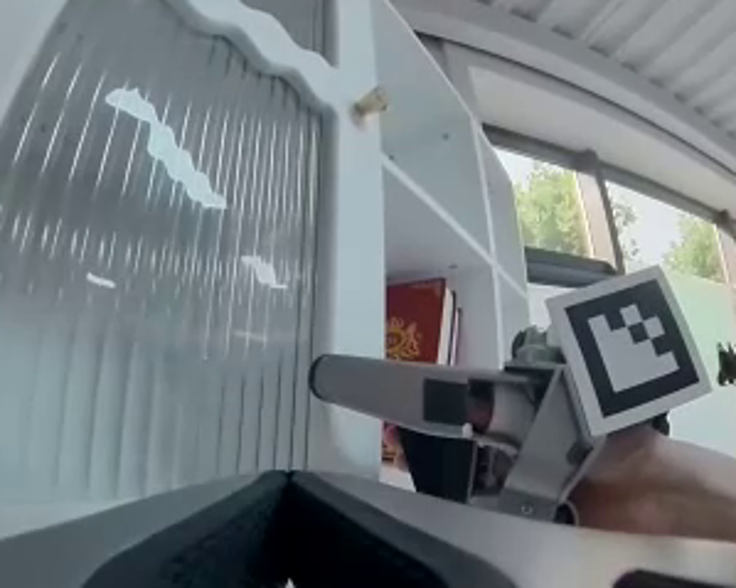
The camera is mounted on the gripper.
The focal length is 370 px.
Along the camera's viewing axis, point (220, 249) is 17.1 centimetres out.
As for point (212, 168) and point (311, 291), the farther away is point (311, 291).
Relative to the camera, point (326, 30) sits at a depth of 27.2 centimetres.
Between point (491, 328) and point (158, 436), the one more in the foreground is point (158, 436).
The 3D distance between point (158, 436) and point (220, 249) comes to 9.2 centimetres.
The depth of point (217, 227) is 17.1 centimetres.
Between point (326, 30) and point (491, 328), the distance is 49.6 centimetres.
distance from point (212, 168) to point (217, 227) is roughly 3.2 centimetres
